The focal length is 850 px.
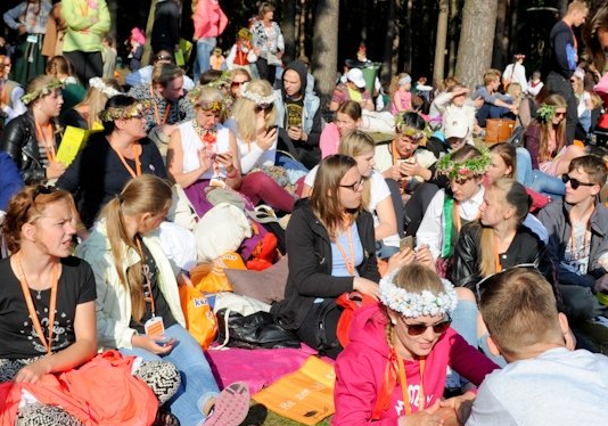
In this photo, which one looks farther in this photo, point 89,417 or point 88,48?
point 88,48

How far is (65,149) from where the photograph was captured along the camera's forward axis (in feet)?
23.3

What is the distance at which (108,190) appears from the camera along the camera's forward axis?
6.37 m

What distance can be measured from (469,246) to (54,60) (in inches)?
206

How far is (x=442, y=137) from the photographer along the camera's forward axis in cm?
1110

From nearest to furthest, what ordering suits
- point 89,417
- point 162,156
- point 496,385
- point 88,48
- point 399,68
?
point 496,385 < point 89,417 < point 162,156 < point 88,48 < point 399,68

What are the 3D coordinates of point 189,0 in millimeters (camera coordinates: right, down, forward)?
(-3548, -6561, 26699)

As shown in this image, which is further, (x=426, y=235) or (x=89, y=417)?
(x=426, y=235)

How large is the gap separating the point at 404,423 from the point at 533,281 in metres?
0.91

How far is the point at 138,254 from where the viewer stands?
4.82m

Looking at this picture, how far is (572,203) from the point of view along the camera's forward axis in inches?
237

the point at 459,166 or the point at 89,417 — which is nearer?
the point at 89,417

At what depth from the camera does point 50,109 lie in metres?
7.13

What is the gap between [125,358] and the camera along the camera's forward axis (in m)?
4.19

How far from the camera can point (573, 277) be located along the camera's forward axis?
232 inches

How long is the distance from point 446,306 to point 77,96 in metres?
7.00

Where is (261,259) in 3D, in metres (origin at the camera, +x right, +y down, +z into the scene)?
(-0.33, 0.36, 6.64)

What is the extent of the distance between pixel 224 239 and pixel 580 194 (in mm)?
2563

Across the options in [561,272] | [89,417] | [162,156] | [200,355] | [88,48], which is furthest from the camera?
[88,48]

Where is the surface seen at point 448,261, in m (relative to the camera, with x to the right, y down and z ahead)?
(0.98, 0.33, 5.78)

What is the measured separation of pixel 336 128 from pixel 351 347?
573cm

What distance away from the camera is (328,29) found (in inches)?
587

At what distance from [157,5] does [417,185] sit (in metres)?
6.13
